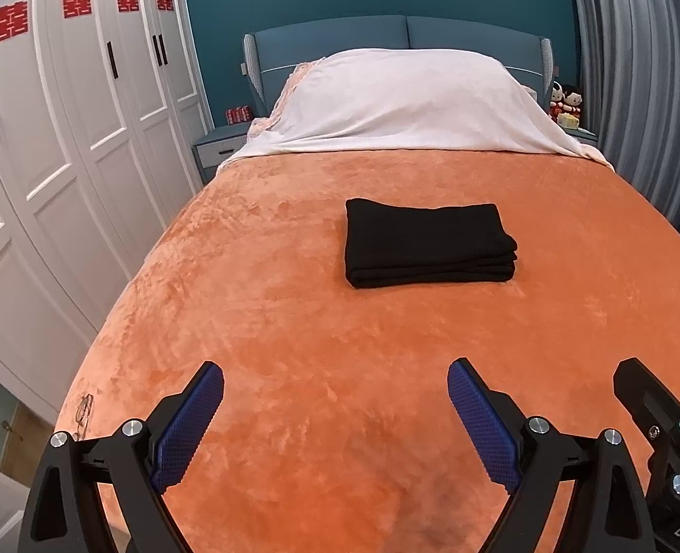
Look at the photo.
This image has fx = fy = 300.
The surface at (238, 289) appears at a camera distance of 512 mm.
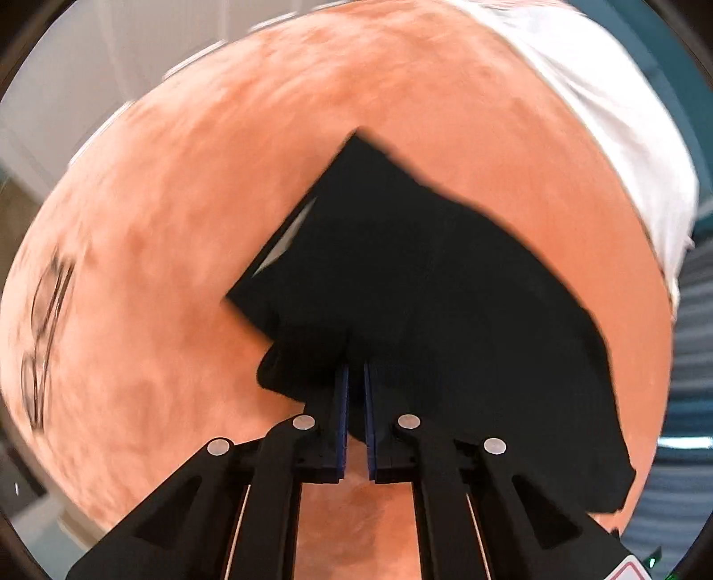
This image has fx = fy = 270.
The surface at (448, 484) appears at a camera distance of 52 mm.
